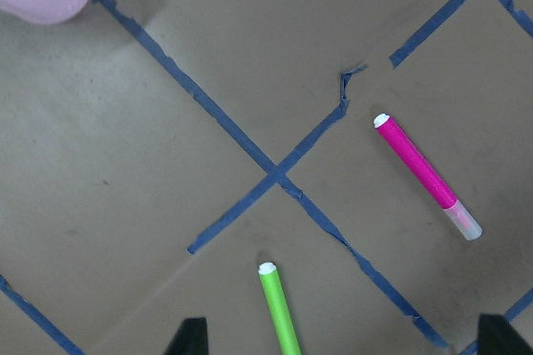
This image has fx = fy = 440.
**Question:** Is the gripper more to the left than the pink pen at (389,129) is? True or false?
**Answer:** true

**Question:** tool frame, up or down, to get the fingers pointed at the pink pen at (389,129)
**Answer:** up

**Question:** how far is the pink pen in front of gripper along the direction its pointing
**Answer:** 213 millimeters

